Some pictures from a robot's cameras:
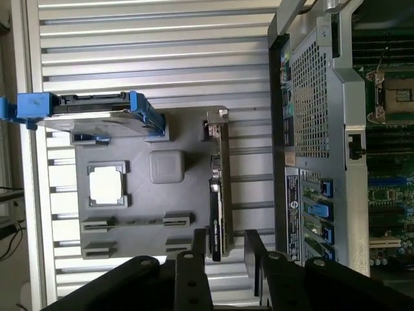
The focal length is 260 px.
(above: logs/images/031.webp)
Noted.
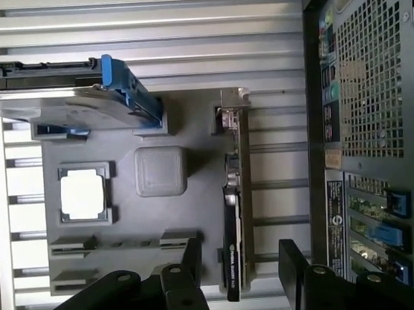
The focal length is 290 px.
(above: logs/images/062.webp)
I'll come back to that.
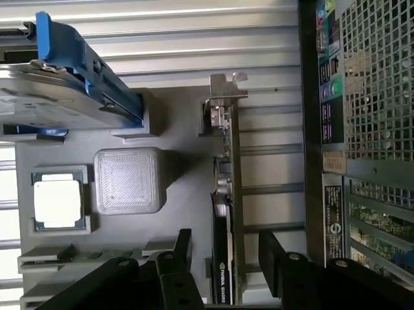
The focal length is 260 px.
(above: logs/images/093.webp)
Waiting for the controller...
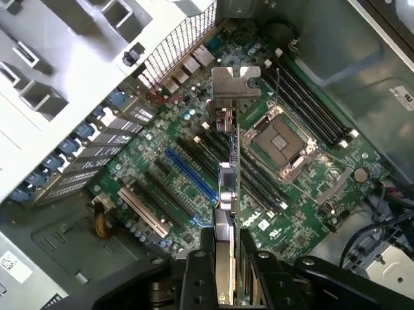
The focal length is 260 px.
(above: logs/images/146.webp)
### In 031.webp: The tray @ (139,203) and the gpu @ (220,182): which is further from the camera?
The tray.

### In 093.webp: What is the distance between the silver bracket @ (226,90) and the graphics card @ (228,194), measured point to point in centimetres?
~7.4 cm.

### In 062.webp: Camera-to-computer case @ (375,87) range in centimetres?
~19.4 cm.

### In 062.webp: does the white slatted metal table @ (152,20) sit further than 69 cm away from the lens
No.

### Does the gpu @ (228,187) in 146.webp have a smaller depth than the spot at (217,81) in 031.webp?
Yes.

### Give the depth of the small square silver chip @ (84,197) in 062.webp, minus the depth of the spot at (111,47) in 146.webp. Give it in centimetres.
-6.0 cm.

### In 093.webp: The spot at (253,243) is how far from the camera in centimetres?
~25.5 cm.

